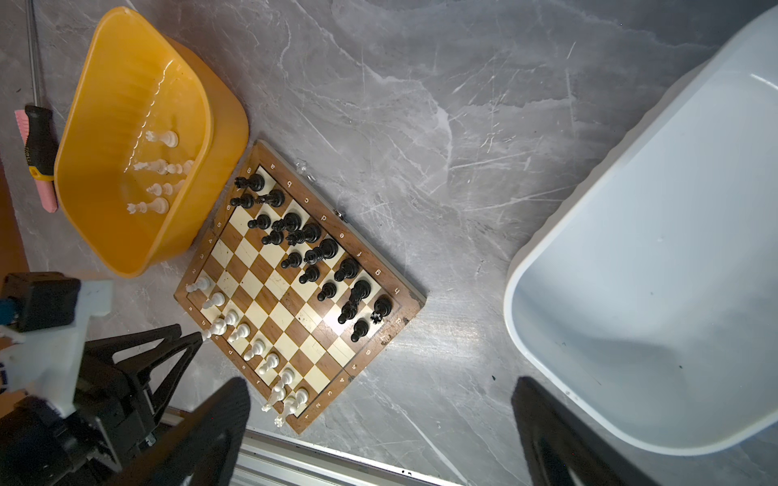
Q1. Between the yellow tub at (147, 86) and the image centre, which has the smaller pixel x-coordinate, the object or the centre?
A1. the object

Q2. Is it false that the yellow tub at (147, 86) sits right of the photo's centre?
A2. yes

